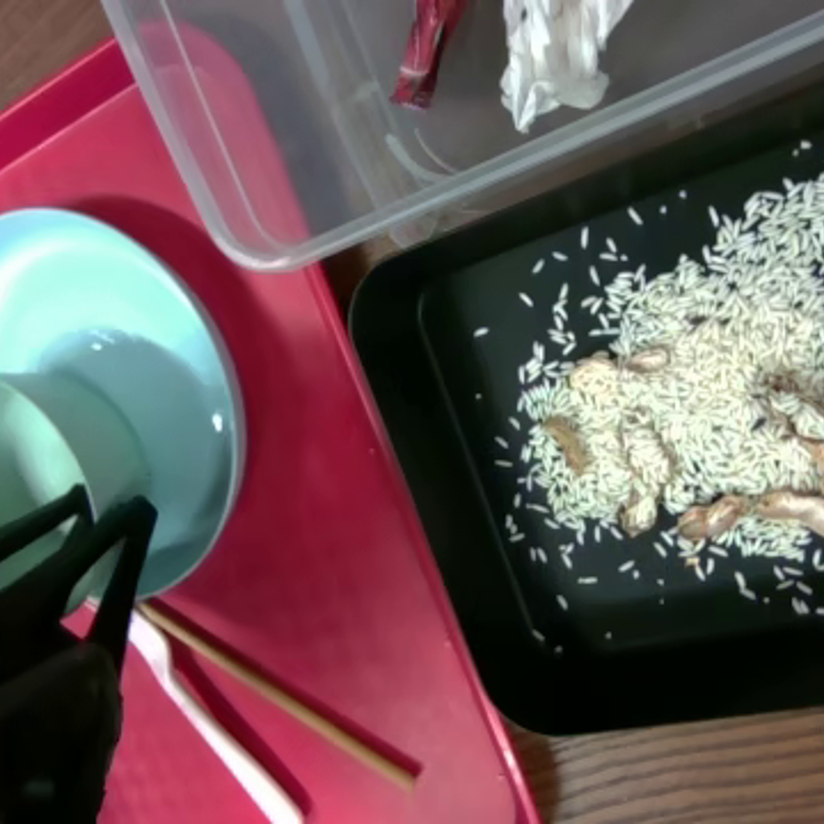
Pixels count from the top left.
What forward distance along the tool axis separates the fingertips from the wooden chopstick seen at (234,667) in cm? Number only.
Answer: 20.6
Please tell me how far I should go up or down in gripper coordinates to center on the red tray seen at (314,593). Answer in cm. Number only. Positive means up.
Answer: -14.8
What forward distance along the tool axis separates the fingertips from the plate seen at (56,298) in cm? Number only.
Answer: 26.3
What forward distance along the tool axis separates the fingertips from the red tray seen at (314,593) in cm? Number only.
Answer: 20.4
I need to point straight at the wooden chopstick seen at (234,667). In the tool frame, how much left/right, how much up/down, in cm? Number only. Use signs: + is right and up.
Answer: -11.9, -19.5
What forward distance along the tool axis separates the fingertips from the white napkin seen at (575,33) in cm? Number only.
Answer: 18.3
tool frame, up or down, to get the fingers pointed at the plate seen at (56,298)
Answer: down
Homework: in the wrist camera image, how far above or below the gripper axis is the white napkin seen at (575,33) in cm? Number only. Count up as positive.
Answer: 8.2
